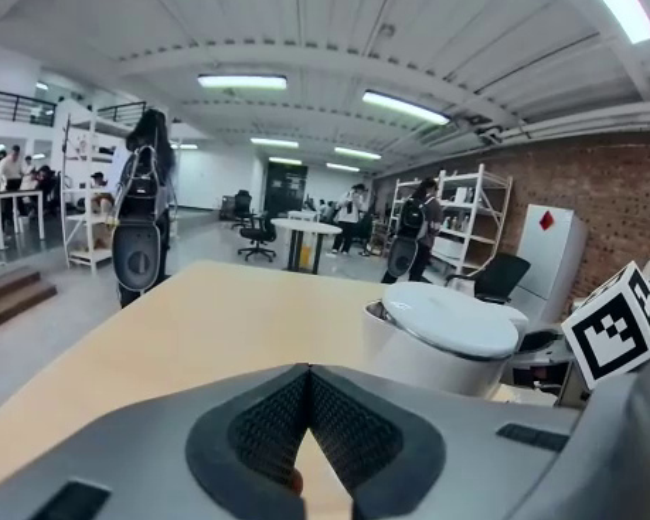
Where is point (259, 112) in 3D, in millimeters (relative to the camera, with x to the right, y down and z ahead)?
(-1333, -3152, 3896)

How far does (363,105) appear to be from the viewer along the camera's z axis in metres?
3.265

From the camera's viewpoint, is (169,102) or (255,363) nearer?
(255,363)

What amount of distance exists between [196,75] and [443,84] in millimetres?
3525

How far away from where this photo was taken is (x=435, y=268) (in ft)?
13.105

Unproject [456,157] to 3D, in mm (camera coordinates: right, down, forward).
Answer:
(2748, -2093, 3869)

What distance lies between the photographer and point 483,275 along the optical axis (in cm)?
186.9

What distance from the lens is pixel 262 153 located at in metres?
5.195

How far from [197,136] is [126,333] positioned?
622.9 centimetres

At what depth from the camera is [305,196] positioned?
5.570 metres

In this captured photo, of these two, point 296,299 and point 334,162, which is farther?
point 334,162

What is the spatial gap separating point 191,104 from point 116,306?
414.6 cm

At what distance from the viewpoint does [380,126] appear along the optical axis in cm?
406.9

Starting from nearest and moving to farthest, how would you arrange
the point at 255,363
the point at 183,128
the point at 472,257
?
the point at 255,363 < the point at 472,257 < the point at 183,128

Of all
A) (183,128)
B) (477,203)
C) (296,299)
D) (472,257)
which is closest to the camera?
(296,299)

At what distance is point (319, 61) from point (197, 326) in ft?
9.456

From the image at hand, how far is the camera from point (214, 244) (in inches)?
150.73

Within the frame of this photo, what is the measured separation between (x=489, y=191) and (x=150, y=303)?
4.246m

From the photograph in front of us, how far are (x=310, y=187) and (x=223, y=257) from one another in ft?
10.533

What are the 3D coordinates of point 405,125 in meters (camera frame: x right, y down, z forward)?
(1.633, -2.652, 3.747)

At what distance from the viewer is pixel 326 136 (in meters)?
4.961

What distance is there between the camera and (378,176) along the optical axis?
5628 mm

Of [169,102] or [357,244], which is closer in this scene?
[169,102]
